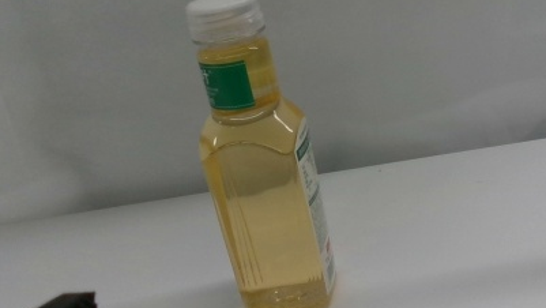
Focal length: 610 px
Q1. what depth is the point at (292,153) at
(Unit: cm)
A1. It's roughly 33.9 cm from the lens.

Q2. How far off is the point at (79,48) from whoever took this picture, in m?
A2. Roughly 0.549 m.

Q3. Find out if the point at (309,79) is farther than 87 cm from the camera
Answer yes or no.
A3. no

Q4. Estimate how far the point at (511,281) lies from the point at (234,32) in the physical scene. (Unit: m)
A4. 0.236 m or so.

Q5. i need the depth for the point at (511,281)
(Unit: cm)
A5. About 38.5 cm.

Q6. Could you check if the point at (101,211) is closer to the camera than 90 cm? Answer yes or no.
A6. yes

